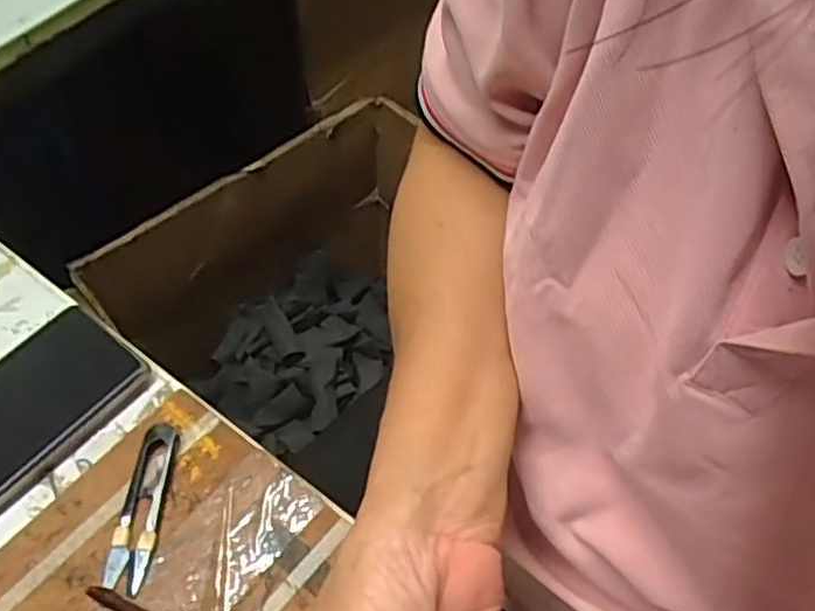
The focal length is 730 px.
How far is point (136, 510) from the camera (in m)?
0.403
